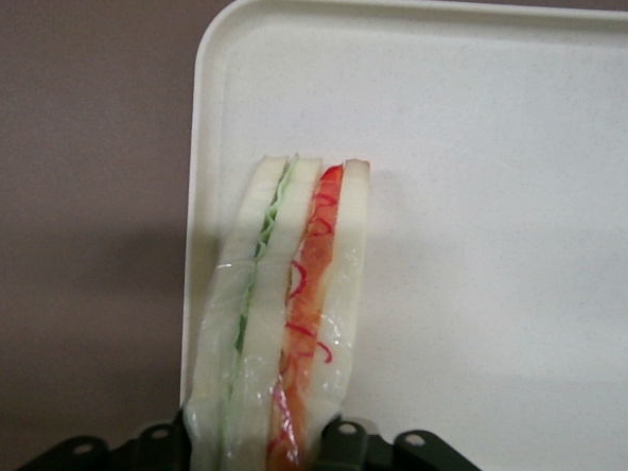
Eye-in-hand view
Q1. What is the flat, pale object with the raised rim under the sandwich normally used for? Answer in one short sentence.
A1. It is normally used for carrying or serving food.

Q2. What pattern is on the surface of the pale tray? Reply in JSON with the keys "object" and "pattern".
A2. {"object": "tray", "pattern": "fine speckles"}

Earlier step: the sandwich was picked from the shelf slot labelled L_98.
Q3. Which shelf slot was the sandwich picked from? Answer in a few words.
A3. Slot L_98

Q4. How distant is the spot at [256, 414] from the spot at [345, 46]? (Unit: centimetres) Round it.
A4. Roughly 16 cm.

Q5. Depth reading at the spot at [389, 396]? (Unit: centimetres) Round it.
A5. Roughly 20 cm.

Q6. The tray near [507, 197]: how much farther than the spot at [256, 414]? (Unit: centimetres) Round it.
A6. Roughly 8 cm.

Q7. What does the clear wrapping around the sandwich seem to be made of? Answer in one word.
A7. Plastic

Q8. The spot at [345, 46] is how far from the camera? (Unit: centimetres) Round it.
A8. Roughly 19 cm.

